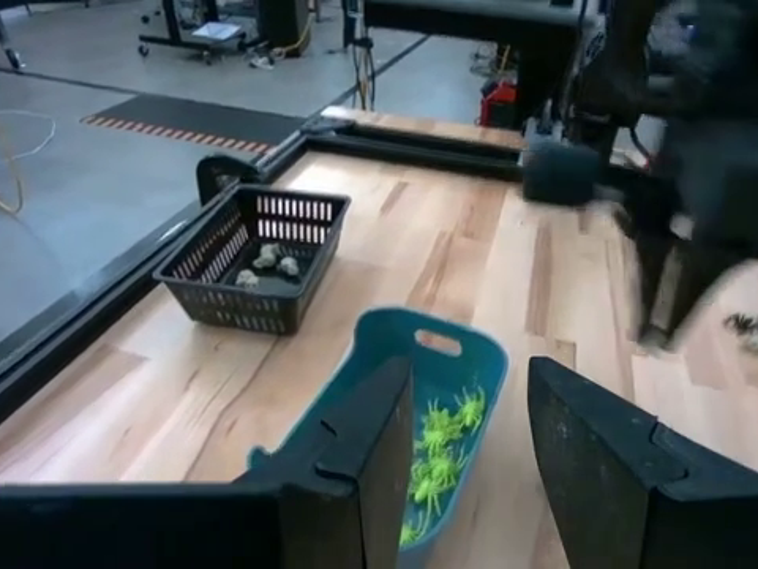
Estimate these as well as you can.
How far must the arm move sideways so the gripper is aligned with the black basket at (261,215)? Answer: 0.171 m to the left
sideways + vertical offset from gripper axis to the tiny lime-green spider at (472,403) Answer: 0.020 m to the right and 0.130 m down
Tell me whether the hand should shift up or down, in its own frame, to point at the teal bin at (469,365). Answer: down
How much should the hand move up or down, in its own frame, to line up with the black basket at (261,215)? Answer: 0.046 m down
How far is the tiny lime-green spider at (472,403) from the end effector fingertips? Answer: 0.234 m
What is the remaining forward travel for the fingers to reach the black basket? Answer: 0.390 m
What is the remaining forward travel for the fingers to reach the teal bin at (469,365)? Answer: 0.204 m
